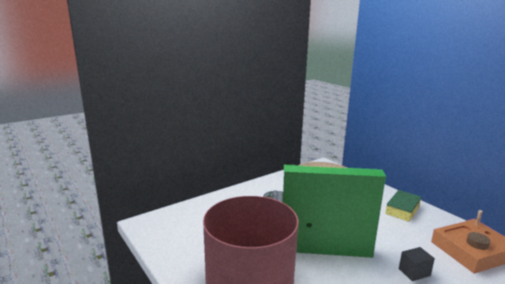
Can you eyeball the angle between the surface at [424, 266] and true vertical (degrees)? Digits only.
0
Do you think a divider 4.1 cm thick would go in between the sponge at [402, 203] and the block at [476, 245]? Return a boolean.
True
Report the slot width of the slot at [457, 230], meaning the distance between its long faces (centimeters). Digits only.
2.3
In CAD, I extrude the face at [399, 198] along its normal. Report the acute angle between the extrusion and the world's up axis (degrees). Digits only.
0
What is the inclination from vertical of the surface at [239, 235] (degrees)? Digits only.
0
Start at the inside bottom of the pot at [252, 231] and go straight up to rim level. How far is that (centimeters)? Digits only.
13.5
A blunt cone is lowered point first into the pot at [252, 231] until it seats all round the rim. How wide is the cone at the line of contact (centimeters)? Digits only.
17.9
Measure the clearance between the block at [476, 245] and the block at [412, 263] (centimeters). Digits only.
9.1
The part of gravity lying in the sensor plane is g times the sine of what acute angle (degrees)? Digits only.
69
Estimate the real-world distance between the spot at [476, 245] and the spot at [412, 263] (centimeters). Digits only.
17.0
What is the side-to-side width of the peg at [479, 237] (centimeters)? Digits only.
4.4
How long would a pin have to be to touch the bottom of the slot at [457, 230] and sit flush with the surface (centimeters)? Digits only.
0.6
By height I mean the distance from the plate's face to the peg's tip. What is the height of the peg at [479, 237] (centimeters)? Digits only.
1.6
